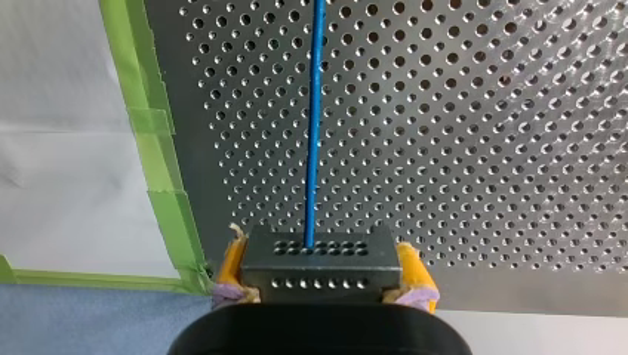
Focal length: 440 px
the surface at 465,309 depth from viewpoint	0.490 m
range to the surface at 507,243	0.435 m
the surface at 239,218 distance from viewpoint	0.470 m
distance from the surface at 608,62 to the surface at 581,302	0.250 m
